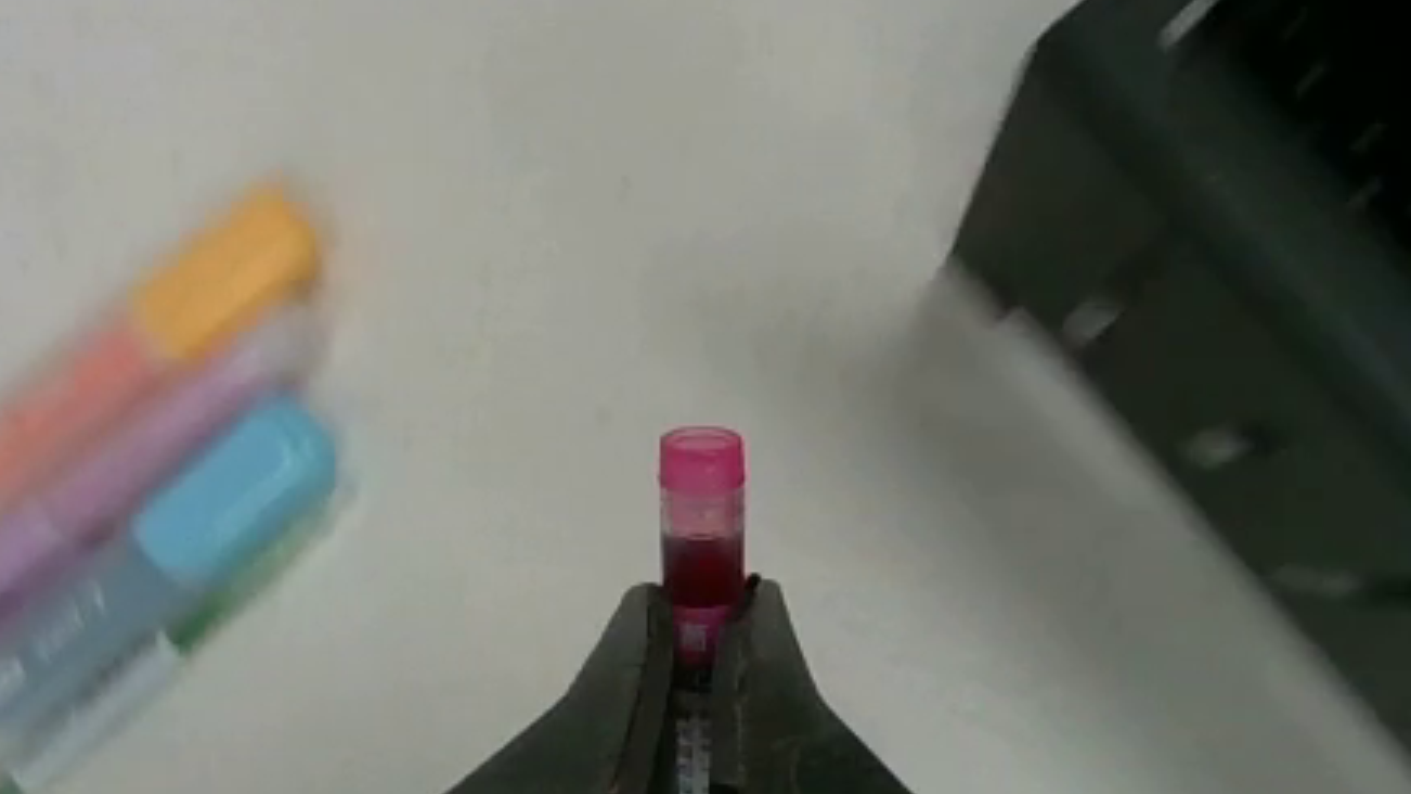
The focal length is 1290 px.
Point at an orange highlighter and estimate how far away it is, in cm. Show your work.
Pixel: (248, 265)
Endpoints: (79, 337), (132, 407)
Apparent size = √((132 - 79)² + (407 - 337)²) = 88 px
Actual size ≈ 1.9 cm
Distance = focal length × actual size / apparent size = 1290 × 1.9 / 88 = 27.9 cm
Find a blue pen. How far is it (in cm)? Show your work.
Pixel: (271, 466)
Endpoints: (92, 559), (155, 633)
Apparent size = √((155 - 92)² + (633 - 559)²) = 97 px
Actual size ≈ 2.2 cm
Distance = focal length × actual size / apparent size = 1290 × 2.2 / 97 = 29.3 cm
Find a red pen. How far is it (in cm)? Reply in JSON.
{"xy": [697, 453], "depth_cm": 13.3}
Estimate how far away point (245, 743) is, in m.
0.29
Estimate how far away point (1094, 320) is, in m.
0.23
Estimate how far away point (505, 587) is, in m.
0.29
